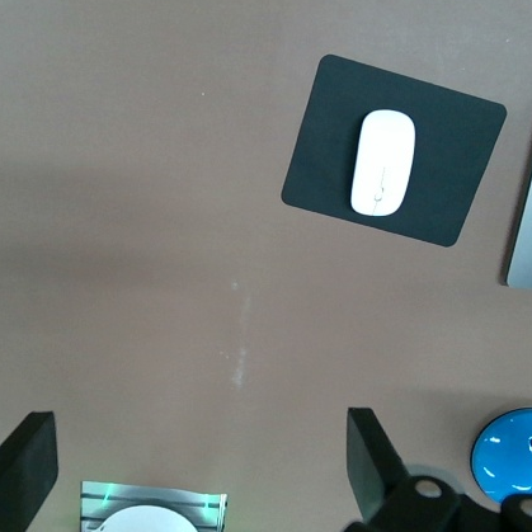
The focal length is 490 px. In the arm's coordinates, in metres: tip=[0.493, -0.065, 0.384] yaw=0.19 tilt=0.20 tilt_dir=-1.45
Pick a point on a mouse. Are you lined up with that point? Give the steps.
Mouse: at (384, 163)
Spot straight below the gripper: (229, 187)
Offset right in the picture ~ 0.162 m
Offset up in the picture ~ 0.026 m
Picture right, in the arm's axes = (cos(yaw), sin(yaw)) = (cos(0.19), sin(0.19)) = (0.982, 0.189)
Picture up, in the arm's axes = (-sin(yaw), cos(yaw)) = (-0.189, 0.982)
Move = offset right * picture right + offset up * picture up = 0.162 * (0.982, 0.189) + 0.026 * (-0.189, 0.982) = (0.154, 0.056) m
Goal = tip + move = (0.493, -0.065) + (0.154, 0.056) = (0.647, -0.009) m
Length of the move = sqrt(0.154**2 + 0.056**2) = 0.164 m
Lined up (within 0.02 m)? 0.164 >= 0.02, so no
